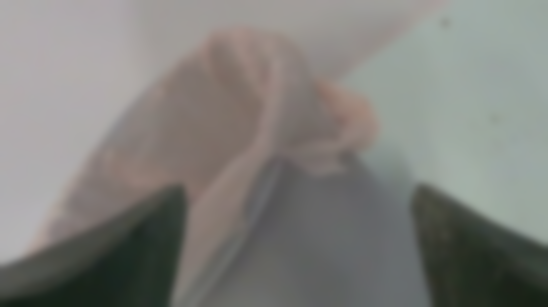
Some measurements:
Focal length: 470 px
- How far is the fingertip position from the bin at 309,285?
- The Euclidean distance from the gripper fingertips to the bin at 309,285 is 4.8 in.
